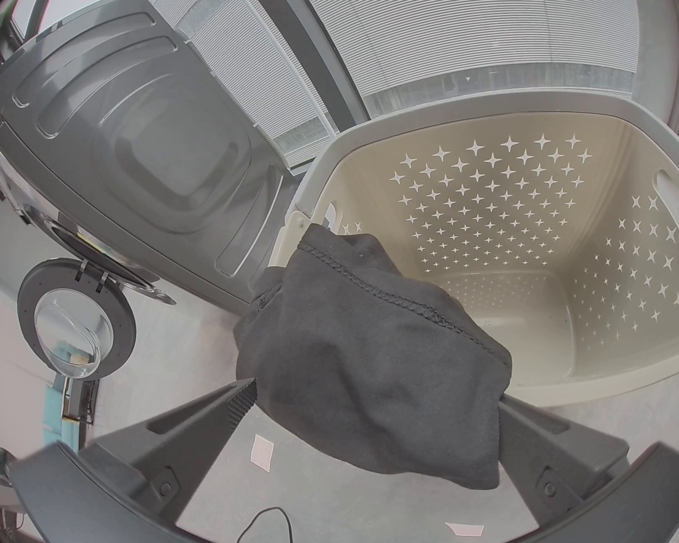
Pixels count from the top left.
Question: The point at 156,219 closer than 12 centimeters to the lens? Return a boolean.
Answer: false

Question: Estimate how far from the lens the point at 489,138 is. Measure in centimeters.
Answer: About 18 centimeters from the camera.

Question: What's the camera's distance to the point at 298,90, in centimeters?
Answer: Approximately 63 centimeters.

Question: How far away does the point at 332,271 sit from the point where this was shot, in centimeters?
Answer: Around 11 centimeters.

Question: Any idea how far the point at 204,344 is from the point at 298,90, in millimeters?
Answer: 1000 millimeters or so.

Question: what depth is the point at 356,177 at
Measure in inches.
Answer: Maybe 10 inches.

